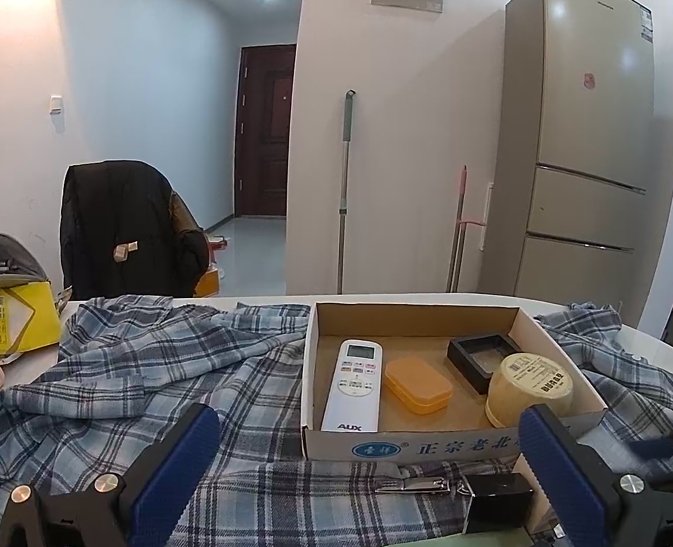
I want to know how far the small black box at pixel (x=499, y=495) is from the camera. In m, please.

Estimated at 0.160 metres.

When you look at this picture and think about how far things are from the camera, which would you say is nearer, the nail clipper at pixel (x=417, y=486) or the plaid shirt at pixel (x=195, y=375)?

The nail clipper is nearer the lens.

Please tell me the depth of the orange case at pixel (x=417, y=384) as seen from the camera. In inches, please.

Close to 11.3 inches.

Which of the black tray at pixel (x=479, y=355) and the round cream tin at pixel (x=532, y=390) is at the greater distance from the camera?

The black tray is the farther one.

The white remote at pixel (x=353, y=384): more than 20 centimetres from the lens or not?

Yes

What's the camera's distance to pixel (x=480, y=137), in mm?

It's about 1471 millimetres away.

